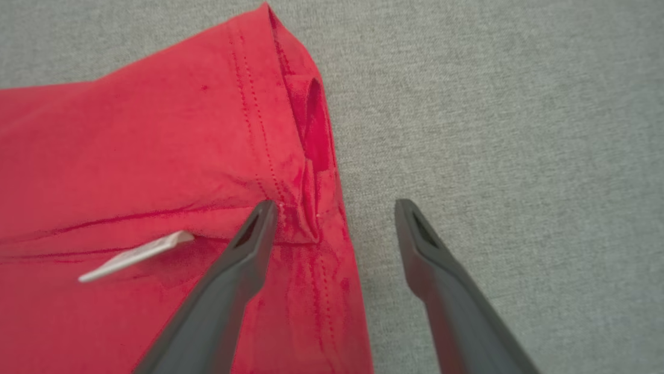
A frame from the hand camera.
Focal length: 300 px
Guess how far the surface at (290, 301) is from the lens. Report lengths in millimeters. approx. 112 mm
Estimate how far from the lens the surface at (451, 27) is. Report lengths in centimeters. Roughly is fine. approx. 14 cm
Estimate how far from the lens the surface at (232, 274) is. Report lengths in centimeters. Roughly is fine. approx. 8 cm
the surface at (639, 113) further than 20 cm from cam no
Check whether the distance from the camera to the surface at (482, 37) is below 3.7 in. no
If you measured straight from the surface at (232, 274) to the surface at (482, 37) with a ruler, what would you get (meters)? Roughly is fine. approx. 0.15 m
